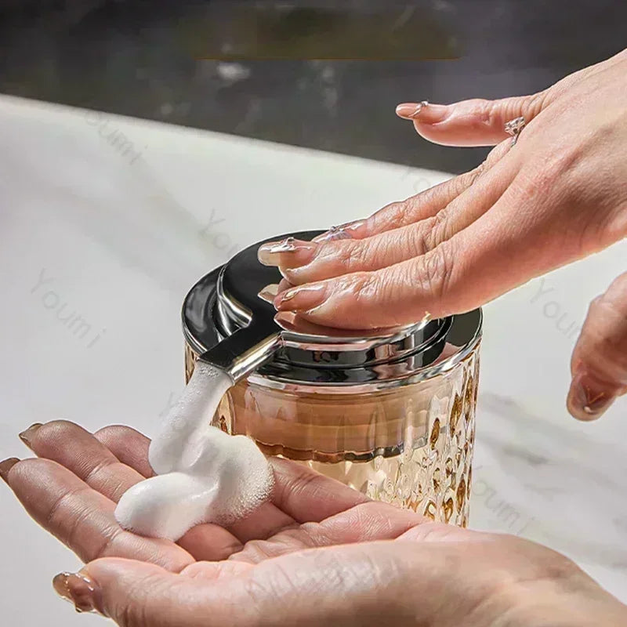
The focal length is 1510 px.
- How long is the silver metal lid located at (x=302, y=342) from one end to the other, in cm?
= 8.2
- What's the minimum gripper opening that fits around the white foam soap located at (x=197, y=468), in cm?
= 4.7
